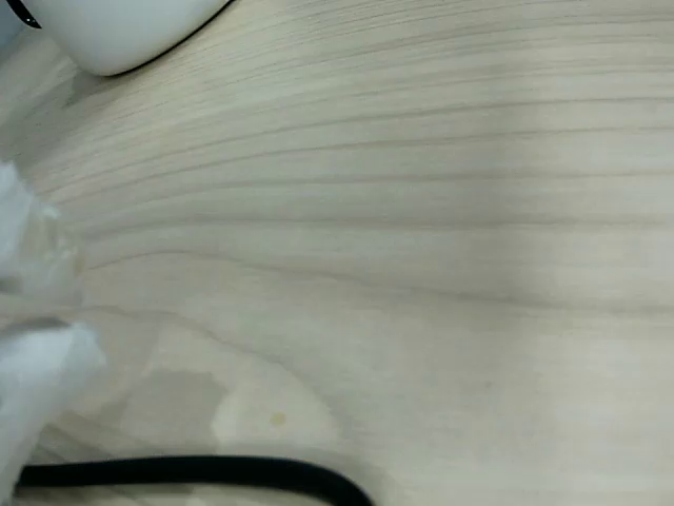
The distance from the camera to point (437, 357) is 8.2 centimetres.
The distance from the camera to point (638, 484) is 6.0 centimetres.
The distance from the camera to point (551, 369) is 7.4 centimetres.
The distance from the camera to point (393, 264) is 9.5 centimetres.
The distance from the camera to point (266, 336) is 9.7 centimetres.
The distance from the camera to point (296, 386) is 8.9 centimetres.
